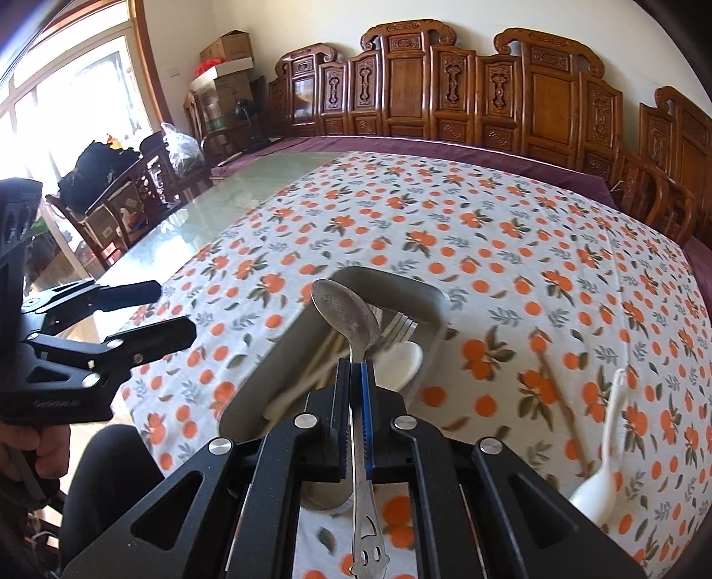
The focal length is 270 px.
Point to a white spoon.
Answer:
(600, 471)

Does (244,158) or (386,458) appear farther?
(244,158)

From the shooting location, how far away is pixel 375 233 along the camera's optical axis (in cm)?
41.3

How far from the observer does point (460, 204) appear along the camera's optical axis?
44.4cm

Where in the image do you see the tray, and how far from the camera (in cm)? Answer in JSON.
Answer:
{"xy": [438, 307], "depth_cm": 24.7}

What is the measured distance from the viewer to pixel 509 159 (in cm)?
87.5

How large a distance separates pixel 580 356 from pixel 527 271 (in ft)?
0.449

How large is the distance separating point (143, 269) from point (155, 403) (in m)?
0.394

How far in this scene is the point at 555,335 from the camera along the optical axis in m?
0.241

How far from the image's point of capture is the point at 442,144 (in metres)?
1.046

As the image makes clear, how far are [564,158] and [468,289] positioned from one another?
1090mm

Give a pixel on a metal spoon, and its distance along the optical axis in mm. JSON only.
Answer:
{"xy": [347, 314], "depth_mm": 146}

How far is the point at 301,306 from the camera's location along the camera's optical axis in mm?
328

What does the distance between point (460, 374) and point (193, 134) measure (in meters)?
2.229

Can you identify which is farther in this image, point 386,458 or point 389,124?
point 389,124

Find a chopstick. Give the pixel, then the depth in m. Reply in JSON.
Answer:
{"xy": [558, 401], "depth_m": 0.193}

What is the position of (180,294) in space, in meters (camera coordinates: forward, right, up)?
(0.392, -0.292, 0.011)

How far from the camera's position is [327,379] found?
0.804 ft

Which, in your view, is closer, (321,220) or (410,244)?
(410,244)

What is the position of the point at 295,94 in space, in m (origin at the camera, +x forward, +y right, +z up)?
(1.408, -0.393, 1.367)

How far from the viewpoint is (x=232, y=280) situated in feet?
1.276
